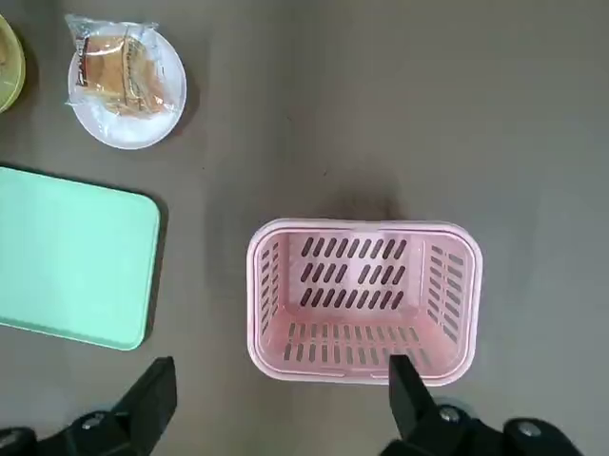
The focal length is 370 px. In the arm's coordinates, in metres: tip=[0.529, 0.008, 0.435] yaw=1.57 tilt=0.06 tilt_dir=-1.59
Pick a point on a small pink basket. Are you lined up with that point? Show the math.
Small pink basket: at (345, 294)
Going straight down, the gripper lands at: (317, 233)
Gap right in the image ≈ 0.045 m
Gap up in the image ≈ -0.101 m
Image right, in the arm's axes = (cos(yaw), sin(yaw)) = (cos(1.57), sin(1.57)) = (0.001, 1.000)
Image up, in the arm's axes = (-sin(yaw), cos(yaw)) = (-1.000, 0.001)
Move = gap right · image right + gap up · image up = 0.045 · (0.001, 1.000) + (-0.101) · (-1.000, 0.001) = (0.101, 0.045) m
Target = tip + move = (0.529, 0.008) + (0.101, 0.045) = (0.630, 0.053) m
Length of the move = √(0.101² + 0.045²) = 0.111 m
Lined up (within 0.02 m)? 0.111 ≥ 0.02, so no
